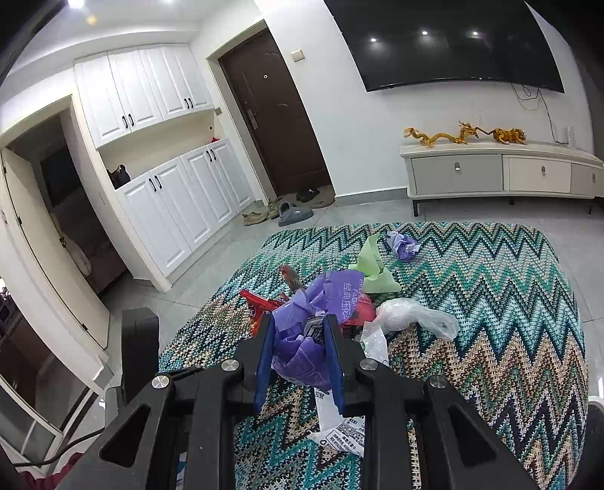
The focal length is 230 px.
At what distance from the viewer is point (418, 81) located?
93.9cm

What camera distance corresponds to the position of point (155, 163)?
1.72m

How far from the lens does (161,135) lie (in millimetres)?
1710

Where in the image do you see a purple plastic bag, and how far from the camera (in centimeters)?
[302, 339], 11.4 centimeters

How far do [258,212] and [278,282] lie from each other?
2.06m

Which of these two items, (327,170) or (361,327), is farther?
(327,170)

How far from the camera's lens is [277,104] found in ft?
6.61

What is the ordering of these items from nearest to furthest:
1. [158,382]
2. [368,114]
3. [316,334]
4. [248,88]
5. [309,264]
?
[158,382], [316,334], [309,264], [368,114], [248,88]

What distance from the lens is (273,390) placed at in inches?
8.79

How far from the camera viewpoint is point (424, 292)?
0.836ft

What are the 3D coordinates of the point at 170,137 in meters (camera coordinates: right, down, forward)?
(-1.267, -1.245, 1.811)

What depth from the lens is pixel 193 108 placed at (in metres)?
1.81

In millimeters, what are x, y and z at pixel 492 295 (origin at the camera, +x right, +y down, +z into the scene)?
(229, 39, 201)

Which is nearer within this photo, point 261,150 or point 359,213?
point 359,213

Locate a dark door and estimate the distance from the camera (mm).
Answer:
[276, 113], 2089 mm

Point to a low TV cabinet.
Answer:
(498,173)

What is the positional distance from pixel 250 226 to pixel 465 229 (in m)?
2.05

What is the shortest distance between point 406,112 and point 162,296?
2271 mm

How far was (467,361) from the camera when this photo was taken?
163 millimetres

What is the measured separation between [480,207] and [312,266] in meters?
1.37

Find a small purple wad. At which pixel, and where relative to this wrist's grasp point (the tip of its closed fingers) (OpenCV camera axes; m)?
(404, 245), offset (0.149, -0.061, 0.175)

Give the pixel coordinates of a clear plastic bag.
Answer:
(412, 317)
